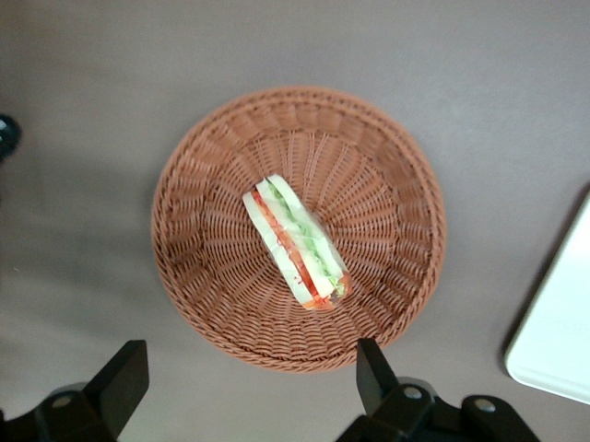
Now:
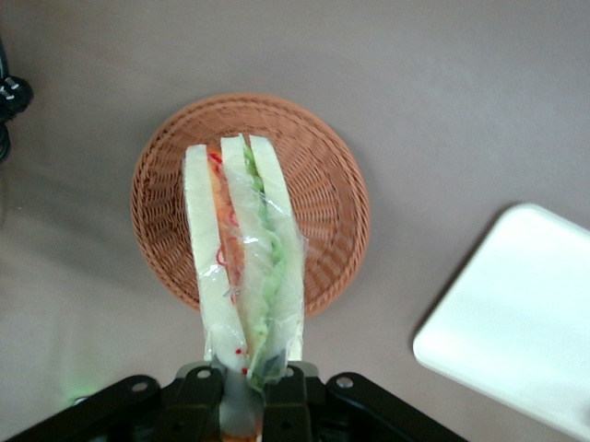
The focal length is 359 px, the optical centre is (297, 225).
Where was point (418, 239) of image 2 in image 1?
[495, 235]
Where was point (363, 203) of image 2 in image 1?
[436, 198]
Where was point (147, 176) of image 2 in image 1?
[169, 205]
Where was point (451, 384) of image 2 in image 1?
[556, 404]
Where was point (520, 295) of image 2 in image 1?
out of view
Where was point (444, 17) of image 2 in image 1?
out of view
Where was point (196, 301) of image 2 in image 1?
[244, 350]
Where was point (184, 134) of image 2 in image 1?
[209, 149]
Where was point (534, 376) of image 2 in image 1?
out of view
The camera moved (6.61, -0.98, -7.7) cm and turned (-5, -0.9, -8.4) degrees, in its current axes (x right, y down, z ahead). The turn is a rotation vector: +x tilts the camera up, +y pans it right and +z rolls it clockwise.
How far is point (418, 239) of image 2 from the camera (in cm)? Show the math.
In image 1: (495, 235)
Lens distortion: small
With the camera's turn undone = (495, 235) rotated by (5, 0.9, 8.4) degrees = (501, 233)
Disparity in x = 501 - 418 = 83 px
Pixels from centre = 501 - 297 = 204 px
Depth = (focal length * move right - pixels from centre * move ahead) / disparity = (359 * 6.61 - 204 * (-7.7)) / 83 = (2372.99 - (-1570.8)) / 83 = 3943.79 / 83 = 47.5 cm
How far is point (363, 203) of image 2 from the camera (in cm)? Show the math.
In image 1: (436, 198)
Lens distortion: small
With the camera's turn undone = (436, 198) rotated by (5, 0.9, 8.4) degrees = (448, 187)
Disparity in x = 448 - 363 = 85 px
Pixels from centre = 448 - 297 = 151 px
Depth = (focal length * move right - pixels from centre * move ahead) / disparity = (359 * 6.61 - 151 * (-7.7)) / 85 = (2372.99 - (-1162.7)) / 85 = 3535.69 / 85 = 41.6 cm
